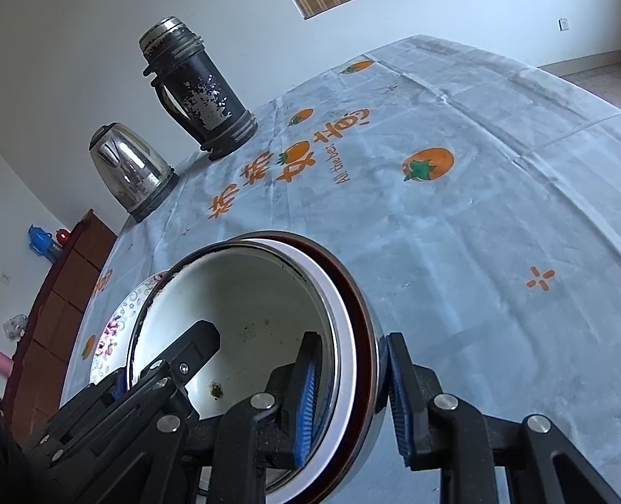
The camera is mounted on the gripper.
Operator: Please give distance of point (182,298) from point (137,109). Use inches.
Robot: 84.1 in
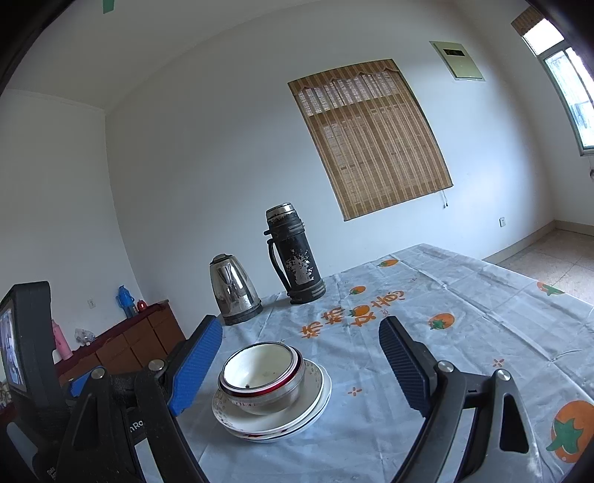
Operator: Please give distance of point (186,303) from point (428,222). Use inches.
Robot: 106.6 in
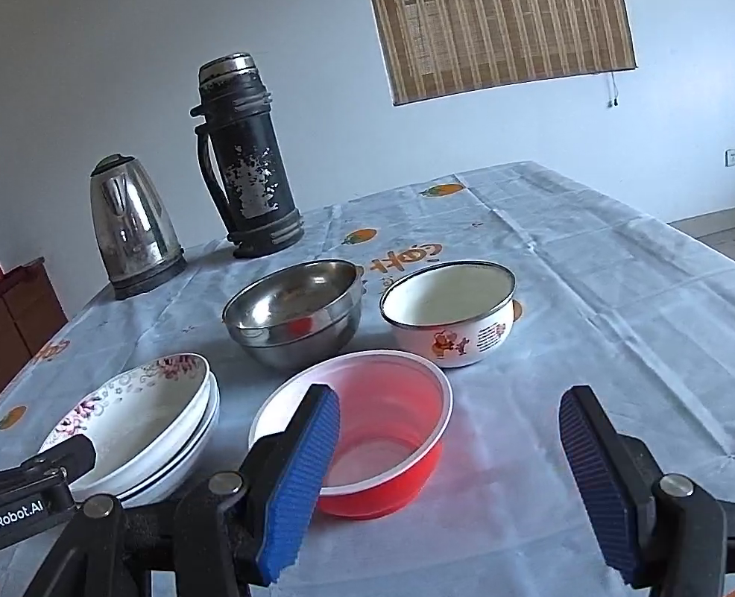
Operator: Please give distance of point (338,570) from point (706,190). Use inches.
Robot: 103.4 in
